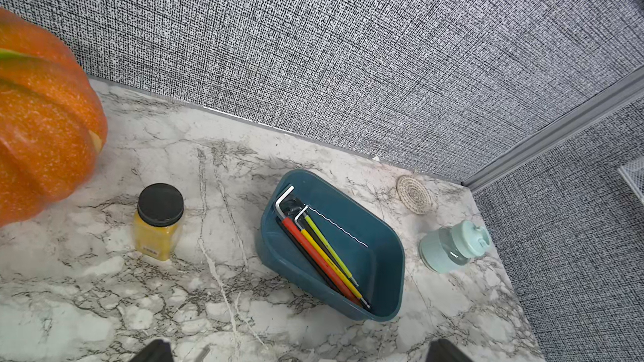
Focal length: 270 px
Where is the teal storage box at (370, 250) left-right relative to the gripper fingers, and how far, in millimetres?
right: 142
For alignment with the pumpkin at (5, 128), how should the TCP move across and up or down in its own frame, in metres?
left: 0.241, then up: 0.037
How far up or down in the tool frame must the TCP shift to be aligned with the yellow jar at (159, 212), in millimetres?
down: 44
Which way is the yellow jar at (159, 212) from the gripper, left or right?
left
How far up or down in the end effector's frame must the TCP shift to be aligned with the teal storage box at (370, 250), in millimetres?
down: 218
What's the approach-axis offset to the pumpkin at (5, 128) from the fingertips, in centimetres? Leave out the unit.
16.2
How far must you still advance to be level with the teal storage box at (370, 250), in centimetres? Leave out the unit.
34.4
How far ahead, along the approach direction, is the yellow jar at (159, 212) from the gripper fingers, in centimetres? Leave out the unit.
17.2
